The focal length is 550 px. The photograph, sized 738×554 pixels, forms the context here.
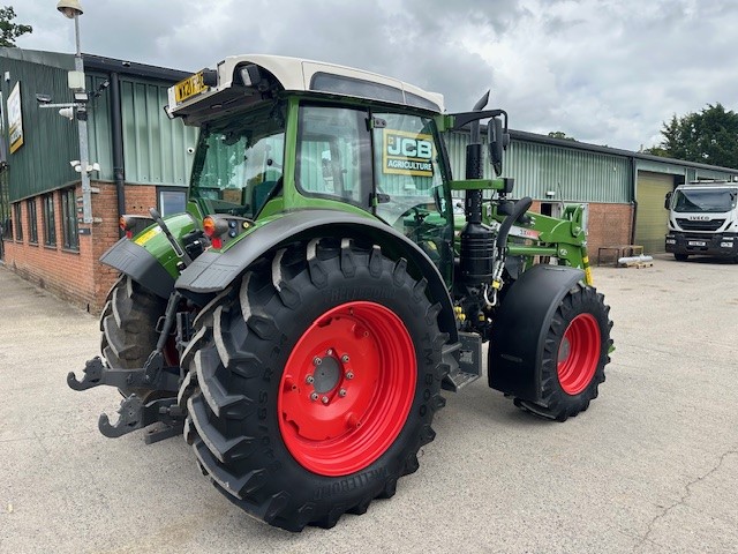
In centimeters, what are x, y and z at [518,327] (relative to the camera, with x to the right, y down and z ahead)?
(109, 37, 402)

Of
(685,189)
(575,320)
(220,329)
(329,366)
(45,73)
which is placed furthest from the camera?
(685,189)

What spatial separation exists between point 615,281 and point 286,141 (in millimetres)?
12554

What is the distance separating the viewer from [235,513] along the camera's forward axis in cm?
300

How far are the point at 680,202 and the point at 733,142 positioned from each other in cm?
2827

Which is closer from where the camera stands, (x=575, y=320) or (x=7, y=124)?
(x=575, y=320)

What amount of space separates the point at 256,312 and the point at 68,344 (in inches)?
222

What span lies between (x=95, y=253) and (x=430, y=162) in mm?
6509

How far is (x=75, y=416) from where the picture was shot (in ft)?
14.7

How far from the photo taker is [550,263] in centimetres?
518

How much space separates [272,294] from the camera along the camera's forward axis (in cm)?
262

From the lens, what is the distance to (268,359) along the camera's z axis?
2.54 m

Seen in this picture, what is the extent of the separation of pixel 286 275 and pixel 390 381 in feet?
3.30

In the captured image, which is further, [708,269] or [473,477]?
[708,269]

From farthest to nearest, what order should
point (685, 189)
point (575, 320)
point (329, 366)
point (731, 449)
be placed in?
point (685, 189), point (575, 320), point (731, 449), point (329, 366)

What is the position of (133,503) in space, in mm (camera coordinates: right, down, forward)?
(-1334, 1282, 3115)

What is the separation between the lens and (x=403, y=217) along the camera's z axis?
371 centimetres

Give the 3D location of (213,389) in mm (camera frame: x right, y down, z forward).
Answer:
(-701, 508, 2488)

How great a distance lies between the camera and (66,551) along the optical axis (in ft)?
8.79

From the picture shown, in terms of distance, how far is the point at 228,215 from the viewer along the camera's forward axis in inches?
135

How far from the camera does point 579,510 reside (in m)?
2.96

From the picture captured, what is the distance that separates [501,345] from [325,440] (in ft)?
5.32
